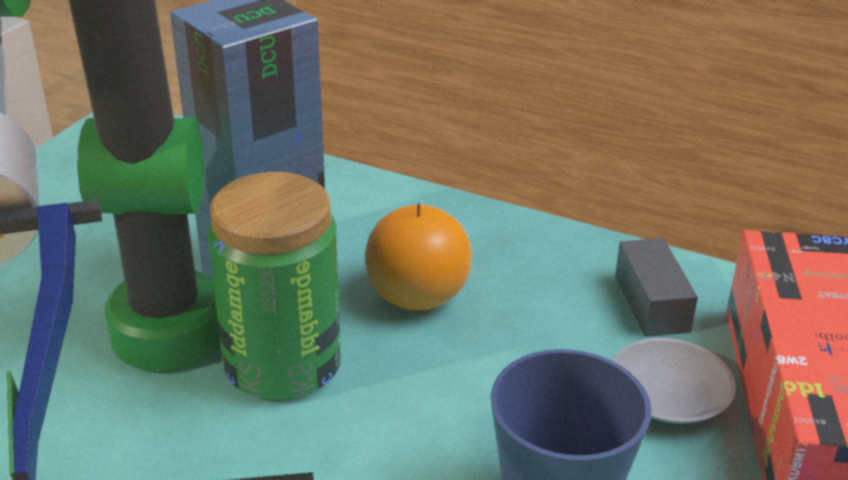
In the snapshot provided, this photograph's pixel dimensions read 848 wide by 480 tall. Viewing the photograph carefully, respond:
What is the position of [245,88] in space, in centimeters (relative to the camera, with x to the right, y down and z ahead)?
(-10.9, -9.3, 68.2)

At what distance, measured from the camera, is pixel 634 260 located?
78.0cm

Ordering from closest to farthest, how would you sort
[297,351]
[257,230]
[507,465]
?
1. [507,465]
2. [257,230]
3. [297,351]

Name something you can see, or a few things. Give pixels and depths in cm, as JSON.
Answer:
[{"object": "bowl", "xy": [679, 378], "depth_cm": 72.0}, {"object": "block", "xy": [655, 287], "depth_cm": 75.4}]

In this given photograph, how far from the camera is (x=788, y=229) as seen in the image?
118.1cm

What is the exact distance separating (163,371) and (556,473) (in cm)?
28.7

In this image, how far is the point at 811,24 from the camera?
1.058 metres

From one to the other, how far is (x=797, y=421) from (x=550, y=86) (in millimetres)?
681

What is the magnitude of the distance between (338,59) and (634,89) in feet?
1.189

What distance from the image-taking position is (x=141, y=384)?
714mm

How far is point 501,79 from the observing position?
1241mm

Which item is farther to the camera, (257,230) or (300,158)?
(300,158)

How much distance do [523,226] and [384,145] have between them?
0.522 meters

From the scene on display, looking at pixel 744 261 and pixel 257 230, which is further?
pixel 744 261

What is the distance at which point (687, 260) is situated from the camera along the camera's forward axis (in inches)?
32.84

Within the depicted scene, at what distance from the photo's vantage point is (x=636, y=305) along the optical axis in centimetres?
77.2

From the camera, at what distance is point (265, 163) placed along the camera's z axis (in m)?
0.720

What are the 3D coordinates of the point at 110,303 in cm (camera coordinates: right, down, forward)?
(-20.5, 4.1, 72.6)
